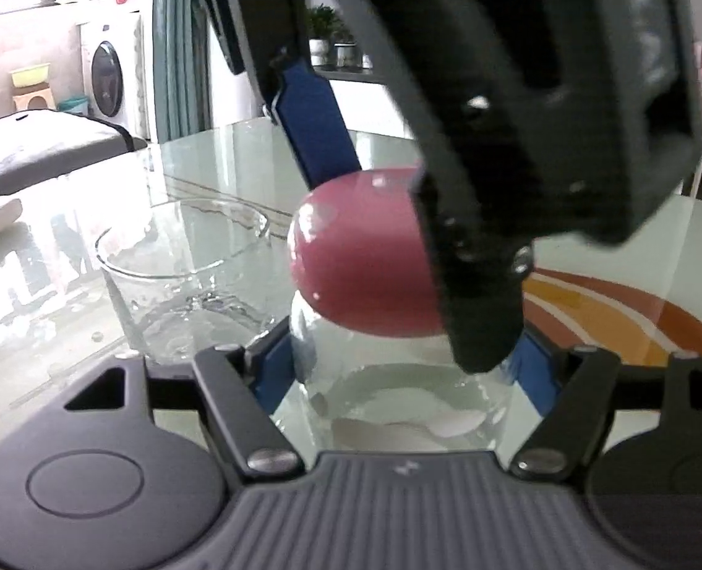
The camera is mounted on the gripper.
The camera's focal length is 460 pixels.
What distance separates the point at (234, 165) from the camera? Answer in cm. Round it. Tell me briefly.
Measured from the camera, the point at (234, 165) is 57 cm away.

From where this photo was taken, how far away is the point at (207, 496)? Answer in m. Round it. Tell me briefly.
The depth of the point at (207, 496) is 0.05 m.

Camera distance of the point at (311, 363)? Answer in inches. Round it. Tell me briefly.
The distance from the camera to the point at (311, 363) is 5 in.

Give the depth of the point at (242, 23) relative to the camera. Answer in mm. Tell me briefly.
The depth of the point at (242, 23) is 101 mm.

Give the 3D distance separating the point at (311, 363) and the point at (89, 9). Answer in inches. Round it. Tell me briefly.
The real-world distance between the point at (311, 363) and the point at (89, 9) is approximately 132 in.

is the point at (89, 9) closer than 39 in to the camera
No

